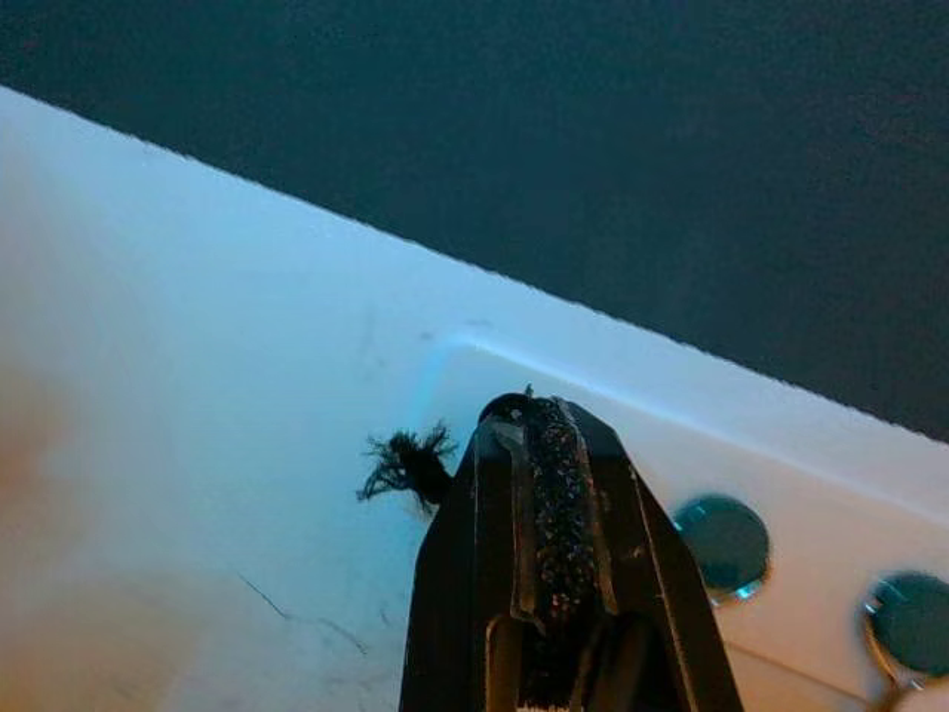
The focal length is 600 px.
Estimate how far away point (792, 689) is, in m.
0.126
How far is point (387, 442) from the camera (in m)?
0.133
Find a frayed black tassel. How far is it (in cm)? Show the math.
Position in the image: (407, 463)
Endpoints: (372, 456), (443, 469)
Size in the image = √((443 - 372)² + (469 - 456)²) = 72 px
Actual size ≈ 1.6 cm
Depth = focal length × actual size / size in the image = 600 × 1.6 / 72 = 13.3 cm
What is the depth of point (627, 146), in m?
0.149
